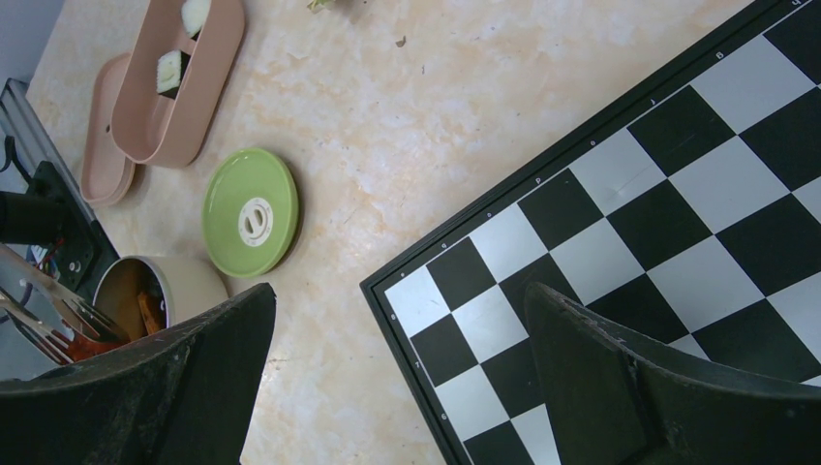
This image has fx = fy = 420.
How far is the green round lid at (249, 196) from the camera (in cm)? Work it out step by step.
Actual size ~ 11.2 cm
Endpoints: (249, 148), (249, 275)
Size in the image = 275 - 148 = 127 px
Distance from the camera = focal length * actual size / size in the image = 420 * 11.2 / 127 = 37.0 cm
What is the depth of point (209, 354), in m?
0.098
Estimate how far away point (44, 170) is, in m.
0.565
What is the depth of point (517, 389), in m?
0.243
